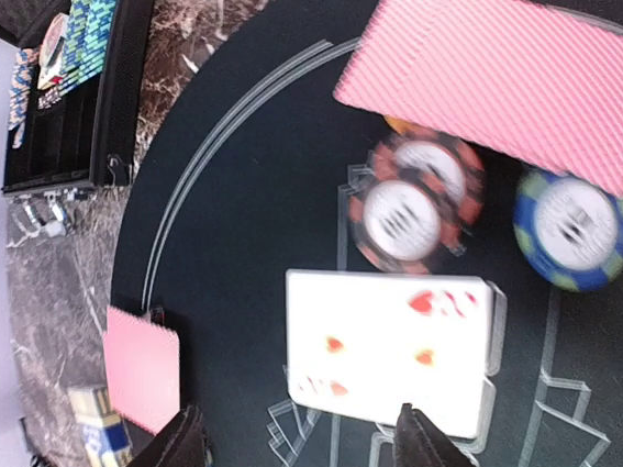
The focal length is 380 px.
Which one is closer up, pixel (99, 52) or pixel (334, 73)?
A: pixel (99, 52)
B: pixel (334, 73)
B
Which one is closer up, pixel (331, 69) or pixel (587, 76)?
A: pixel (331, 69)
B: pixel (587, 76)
B
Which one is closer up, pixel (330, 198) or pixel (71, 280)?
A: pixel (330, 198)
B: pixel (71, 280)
A
